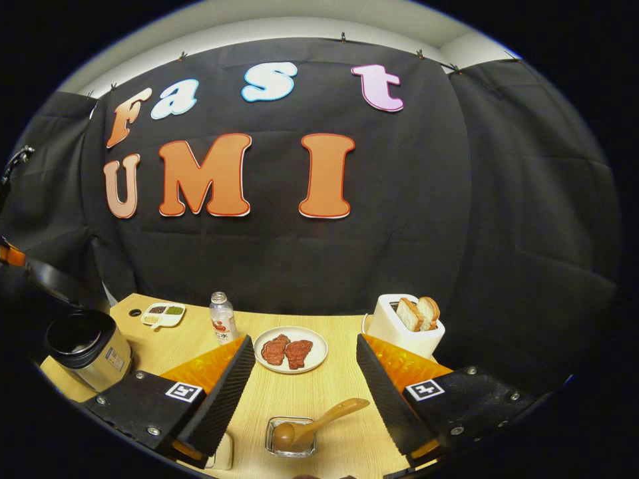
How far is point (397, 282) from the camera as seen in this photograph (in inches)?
28.20

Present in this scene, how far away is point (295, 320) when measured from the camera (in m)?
0.644

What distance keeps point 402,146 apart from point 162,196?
33.86 inches

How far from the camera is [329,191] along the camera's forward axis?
0.635 metres

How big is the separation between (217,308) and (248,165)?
1.553 feet

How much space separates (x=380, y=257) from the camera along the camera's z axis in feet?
2.268

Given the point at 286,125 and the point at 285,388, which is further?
the point at 286,125

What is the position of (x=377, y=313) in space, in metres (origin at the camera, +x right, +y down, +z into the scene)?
(0.157, 0.220, 0.519)

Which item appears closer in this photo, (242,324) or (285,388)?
(285,388)

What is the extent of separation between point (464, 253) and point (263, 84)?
102.3 cm

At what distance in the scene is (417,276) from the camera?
0.716 metres

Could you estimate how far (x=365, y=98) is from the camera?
0.578m

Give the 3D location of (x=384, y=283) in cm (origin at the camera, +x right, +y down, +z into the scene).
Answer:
(23.0, 17.5, 71.4)

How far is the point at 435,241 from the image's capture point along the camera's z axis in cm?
69.1

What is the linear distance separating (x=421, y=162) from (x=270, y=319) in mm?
786

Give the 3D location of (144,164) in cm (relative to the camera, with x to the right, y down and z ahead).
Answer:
(-65.8, -33.4, 55.7)

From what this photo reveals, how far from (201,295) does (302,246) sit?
450 millimetres

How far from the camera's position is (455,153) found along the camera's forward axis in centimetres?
63.6

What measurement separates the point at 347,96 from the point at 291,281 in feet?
2.468

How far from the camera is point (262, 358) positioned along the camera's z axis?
441 millimetres

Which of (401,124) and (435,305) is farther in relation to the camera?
(401,124)
